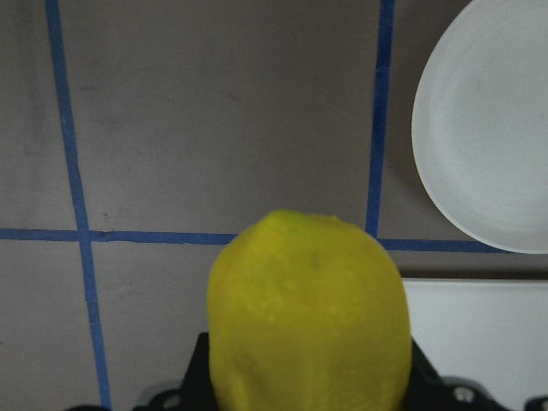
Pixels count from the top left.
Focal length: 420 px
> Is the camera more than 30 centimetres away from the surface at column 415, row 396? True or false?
false
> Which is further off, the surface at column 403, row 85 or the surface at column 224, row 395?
the surface at column 403, row 85
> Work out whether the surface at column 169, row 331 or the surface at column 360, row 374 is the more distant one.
the surface at column 169, row 331
